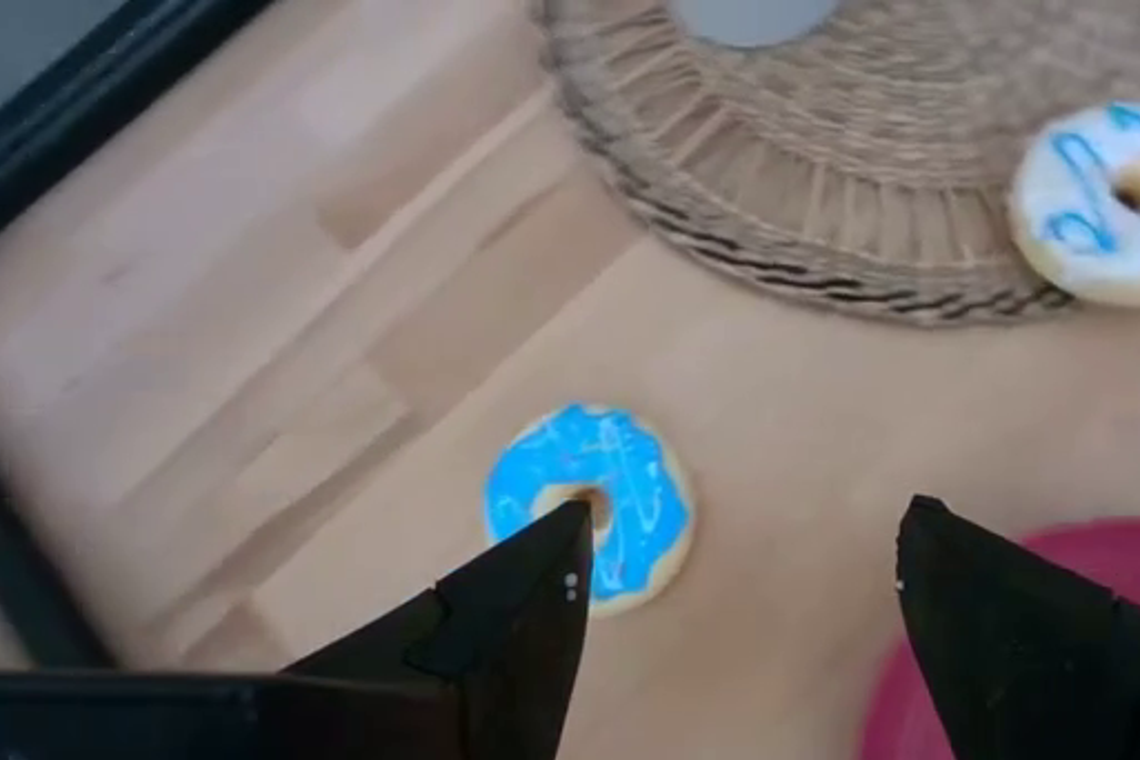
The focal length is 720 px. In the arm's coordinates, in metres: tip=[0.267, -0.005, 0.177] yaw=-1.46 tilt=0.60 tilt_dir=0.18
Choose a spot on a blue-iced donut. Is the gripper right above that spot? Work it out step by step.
Blue-iced donut: pixel (592, 456)
Going straight down, the gripper lands at: (703, 570)
Error right in the image: about -0.044 m
Error up in the image: about 0.043 m
Image right, in the arm's axes = (cos(yaw), sin(yaw)) = (cos(-1.46), sin(-1.46)) = (0.111, -0.994)
Image up, in the arm's axes = (-sin(yaw), cos(yaw)) = (0.994, 0.111)
Move = error right * image right + error up * image up = -0.044 * (0.111, -0.994) + 0.043 * (0.994, 0.111) = (0.038, 0.049) m
Target = tip + move = (0.267, -0.005) + (0.038, 0.049) = (0.305, 0.044) m
Length of the move = sqrt(0.038^2 + 0.049^2) = 0.062 m
Lined up (within 0.02 m)? 0.062 >= 0.02, so no
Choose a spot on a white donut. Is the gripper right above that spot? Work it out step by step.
White donut: pixel (1134, 190)
Going straight down, the gripper lands at: (703, 570)
Error right in the image: about 0.170 m
Error up in the image: about 0.144 m
Image right, in the arm's axes = (cos(yaw), sin(yaw)) = (cos(-1.46), sin(-1.46)) = (0.111, -0.994)
Image up, in the arm's axes = (-sin(yaw), cos(yaw)) = (0.994, 0.111)
Move = error right * image right + error up * image up = 0.170 * (0.111, -0.994) + 0.144 * (0.994, 0.111) = (0.162, -0.153) m
Target = tip + move = (0.267, -0.005) + (0.162, -0.153) = (0.429, -0.158) m
Length of the move = sqrt(0.162^2 + (-0.153)^2) = 0.223 m
Lined up (within 0.02 m)? 0.223 >= 0.02, so no
